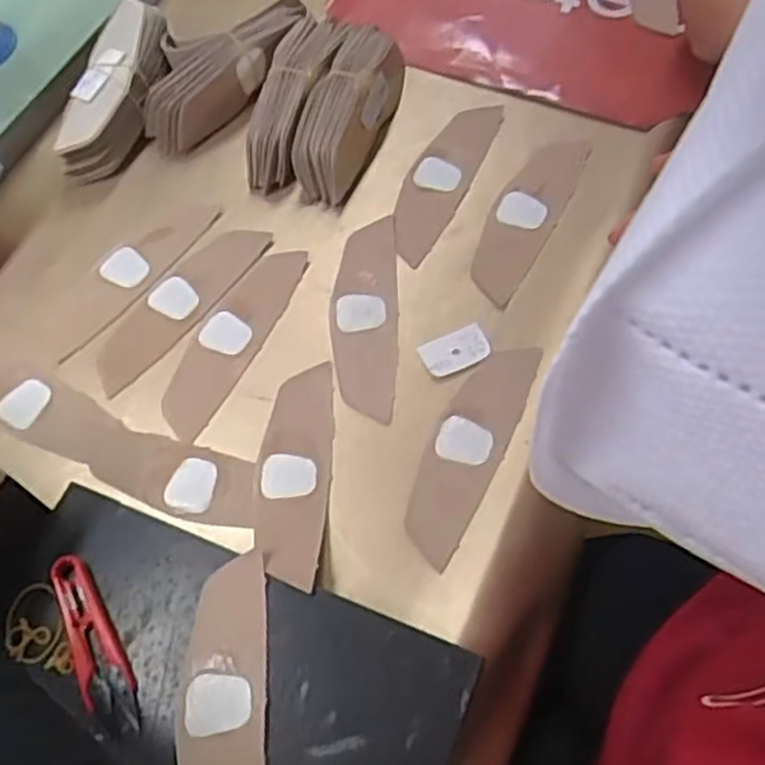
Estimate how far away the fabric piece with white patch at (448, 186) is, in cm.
67.6
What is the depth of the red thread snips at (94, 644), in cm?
48.7
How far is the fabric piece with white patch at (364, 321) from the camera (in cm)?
62.2
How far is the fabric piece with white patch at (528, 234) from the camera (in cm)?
65.7
